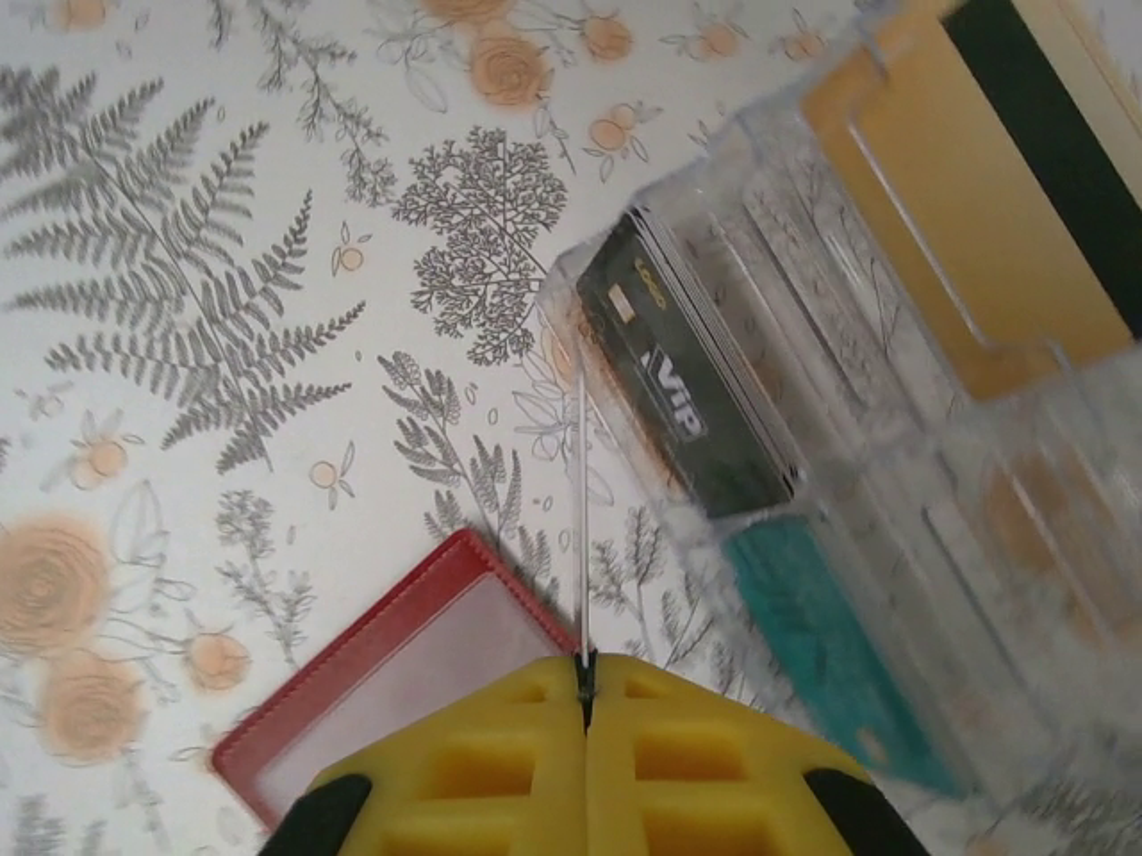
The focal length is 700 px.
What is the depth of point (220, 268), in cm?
23.0
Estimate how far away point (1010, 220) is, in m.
0.158
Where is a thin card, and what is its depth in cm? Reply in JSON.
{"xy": [582, 518], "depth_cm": 23.3}
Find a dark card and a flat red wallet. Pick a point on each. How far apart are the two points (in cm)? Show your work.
Dark card: at (687, 384), depth ≈ 20.4 cm
Flat red wallet: at (413, 651), depth ≈ 21.5 cm
Offset across the image ≈ 11.7 cm
Depth offset = 21.5 - 20.4 = 1.1 cm
Total distance = sqrt(offset across the image^2 + depth offset^2) = sqrt(11.7^2 + 1.1^2) = 11.8 cm
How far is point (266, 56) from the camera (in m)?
0.242
